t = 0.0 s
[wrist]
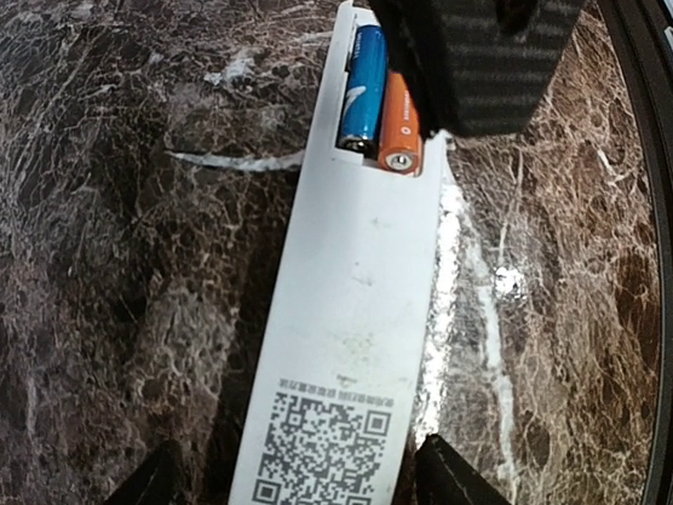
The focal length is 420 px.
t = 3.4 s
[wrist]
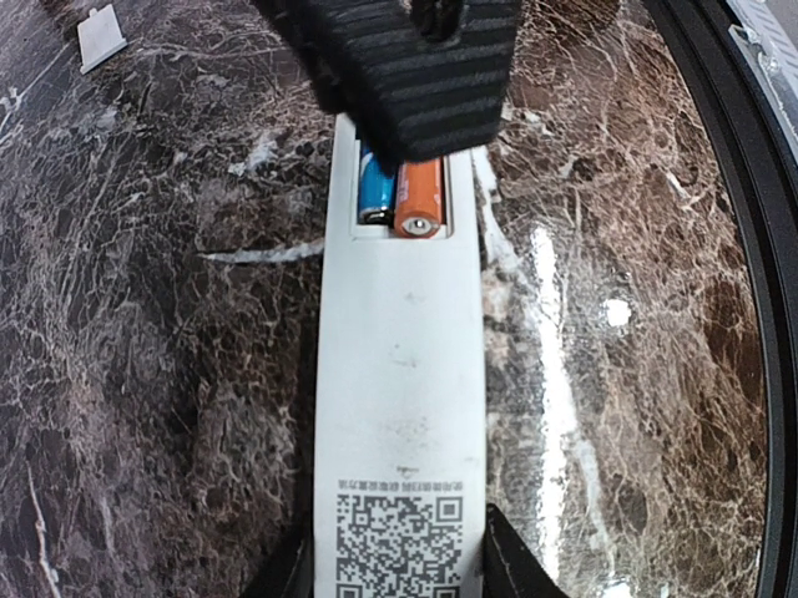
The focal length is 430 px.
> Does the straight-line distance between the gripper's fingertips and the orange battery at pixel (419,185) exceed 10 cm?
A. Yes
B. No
B
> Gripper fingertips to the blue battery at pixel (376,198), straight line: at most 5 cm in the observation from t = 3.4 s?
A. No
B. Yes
A
